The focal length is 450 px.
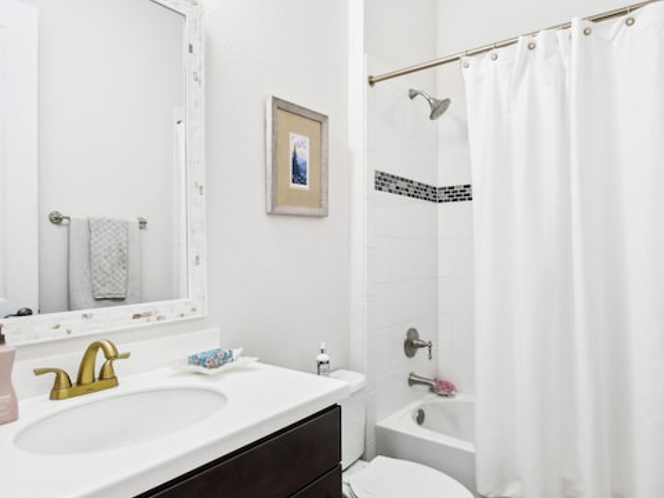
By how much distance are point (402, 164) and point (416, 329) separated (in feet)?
2.63

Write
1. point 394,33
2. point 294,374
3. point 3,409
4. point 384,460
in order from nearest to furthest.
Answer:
1. point 3,409
2. point 294,374
3. point 384,460
4. point 394,33

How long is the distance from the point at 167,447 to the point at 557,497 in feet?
4.49

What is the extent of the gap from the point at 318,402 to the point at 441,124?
6.23ft

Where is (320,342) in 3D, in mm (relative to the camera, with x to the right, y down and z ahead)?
(-42, 356, 1701)

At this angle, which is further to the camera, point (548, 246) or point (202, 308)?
point (548, 246)

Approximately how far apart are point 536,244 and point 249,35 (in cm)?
116

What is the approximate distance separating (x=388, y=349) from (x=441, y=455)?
47 cm

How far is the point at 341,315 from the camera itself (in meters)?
1.82

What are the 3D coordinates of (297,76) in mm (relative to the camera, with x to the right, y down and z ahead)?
(-123, -614, 1586)

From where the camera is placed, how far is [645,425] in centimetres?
134

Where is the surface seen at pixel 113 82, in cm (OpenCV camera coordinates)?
(-52, -40, 106)

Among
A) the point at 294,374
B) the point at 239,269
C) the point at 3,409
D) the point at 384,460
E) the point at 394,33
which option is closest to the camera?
the point at 3,409

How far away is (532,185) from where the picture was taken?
1540mm

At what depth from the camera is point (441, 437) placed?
180cm

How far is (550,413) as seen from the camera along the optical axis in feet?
4.89

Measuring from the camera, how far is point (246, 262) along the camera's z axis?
1381 mm

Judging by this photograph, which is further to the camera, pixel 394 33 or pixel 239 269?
pixel 394 33

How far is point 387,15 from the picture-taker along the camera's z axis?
204 centimetres

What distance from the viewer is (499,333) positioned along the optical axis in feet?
5.17

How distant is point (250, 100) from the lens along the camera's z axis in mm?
1396

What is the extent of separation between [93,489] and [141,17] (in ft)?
3.44

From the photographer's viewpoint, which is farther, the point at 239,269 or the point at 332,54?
the point at 332,54
